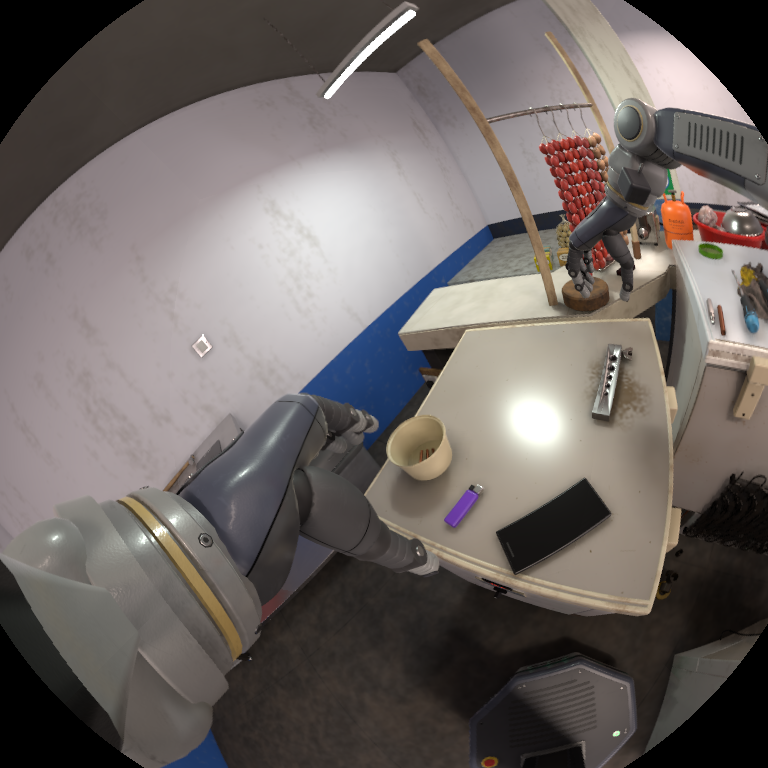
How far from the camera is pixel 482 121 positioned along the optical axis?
0.409m

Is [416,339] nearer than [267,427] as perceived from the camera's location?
No

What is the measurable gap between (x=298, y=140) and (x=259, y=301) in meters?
1.157

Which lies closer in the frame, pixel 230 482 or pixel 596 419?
pixel 230 482

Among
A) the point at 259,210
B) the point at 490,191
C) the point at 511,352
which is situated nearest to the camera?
the point at 511,352

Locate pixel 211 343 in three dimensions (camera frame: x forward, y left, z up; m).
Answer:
(1.207, 0.892, 0.209)

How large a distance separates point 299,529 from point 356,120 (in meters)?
2.481

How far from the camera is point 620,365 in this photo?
384 mm

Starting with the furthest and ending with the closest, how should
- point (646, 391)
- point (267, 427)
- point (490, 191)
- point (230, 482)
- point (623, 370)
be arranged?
point (490, 191) → point (623, 370) → point (646, 391) → point (267, 427) → point (230, 482)

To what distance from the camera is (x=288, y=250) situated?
1372mm

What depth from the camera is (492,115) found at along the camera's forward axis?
4.751ft

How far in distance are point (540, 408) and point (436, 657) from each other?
108.8 centimetres

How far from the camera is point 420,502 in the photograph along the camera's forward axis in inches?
17.06

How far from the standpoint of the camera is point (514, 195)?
1.719 ft

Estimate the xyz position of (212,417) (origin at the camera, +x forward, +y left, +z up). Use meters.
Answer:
(1.255, 0.918, -0.179)

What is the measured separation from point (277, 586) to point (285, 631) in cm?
173.1

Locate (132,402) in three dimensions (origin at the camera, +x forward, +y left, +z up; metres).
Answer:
(0.967, 1.278, -0.094)

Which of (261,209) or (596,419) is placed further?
(261,209)

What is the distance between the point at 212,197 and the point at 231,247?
13.45 inches

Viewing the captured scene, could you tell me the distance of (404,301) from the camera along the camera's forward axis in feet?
6.328

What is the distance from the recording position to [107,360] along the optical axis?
855mm

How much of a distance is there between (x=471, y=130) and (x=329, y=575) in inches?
144.96

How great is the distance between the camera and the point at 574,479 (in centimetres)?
31.2
